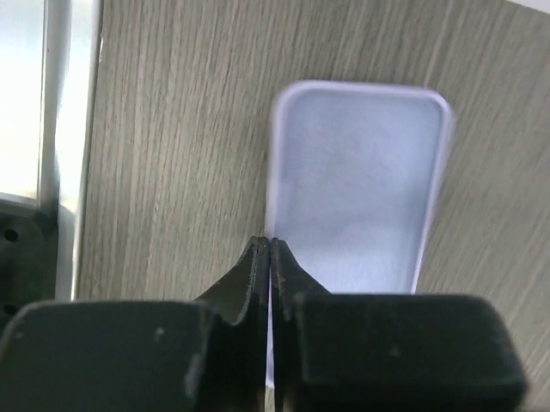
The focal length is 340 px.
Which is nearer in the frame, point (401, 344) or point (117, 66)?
point (401, 344)

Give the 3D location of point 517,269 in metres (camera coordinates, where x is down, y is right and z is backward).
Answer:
(0.033, 0.130, -0.179)

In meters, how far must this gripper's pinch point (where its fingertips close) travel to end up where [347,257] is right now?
0.043

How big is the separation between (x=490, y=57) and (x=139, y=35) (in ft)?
0.494

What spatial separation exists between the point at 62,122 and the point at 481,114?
0.617 ft

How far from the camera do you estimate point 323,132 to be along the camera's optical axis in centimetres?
14.8

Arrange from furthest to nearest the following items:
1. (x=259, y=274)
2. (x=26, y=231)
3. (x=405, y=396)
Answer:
(x=26, y=231) → (x=259, y=274) → (x=405, y=396)

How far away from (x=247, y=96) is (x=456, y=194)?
11.1cm

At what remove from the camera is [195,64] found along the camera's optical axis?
14.2 centimetres

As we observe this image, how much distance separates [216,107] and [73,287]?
11.6 centimetres

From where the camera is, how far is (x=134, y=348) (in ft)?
0.101

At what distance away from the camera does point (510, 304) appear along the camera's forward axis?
18.5 cm

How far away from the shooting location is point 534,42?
145mm

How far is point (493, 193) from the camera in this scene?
0.165 meters

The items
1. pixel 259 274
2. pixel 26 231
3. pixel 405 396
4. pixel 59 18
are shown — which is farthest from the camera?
pixel 26 231

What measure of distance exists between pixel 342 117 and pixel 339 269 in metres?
0.074

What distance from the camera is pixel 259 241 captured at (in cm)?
14.2

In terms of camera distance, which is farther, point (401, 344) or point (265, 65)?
point (265, 65)

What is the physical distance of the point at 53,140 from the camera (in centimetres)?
14.8

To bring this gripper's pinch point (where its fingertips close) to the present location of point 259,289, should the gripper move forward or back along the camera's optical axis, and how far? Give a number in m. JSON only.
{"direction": "back", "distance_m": 0.059}

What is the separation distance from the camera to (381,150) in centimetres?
15.1

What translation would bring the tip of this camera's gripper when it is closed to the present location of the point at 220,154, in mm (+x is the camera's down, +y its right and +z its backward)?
(-43, -22, -4)

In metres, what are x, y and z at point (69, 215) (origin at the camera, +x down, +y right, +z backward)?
(0.003, -0.098, -0.159)

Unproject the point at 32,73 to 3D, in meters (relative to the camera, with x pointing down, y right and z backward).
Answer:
(-0.056, -0.102, -0.139)

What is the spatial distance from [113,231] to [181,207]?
3.6 centimetres

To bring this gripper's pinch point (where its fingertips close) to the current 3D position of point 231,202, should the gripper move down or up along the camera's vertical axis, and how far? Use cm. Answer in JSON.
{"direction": "up", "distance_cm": 2.1}
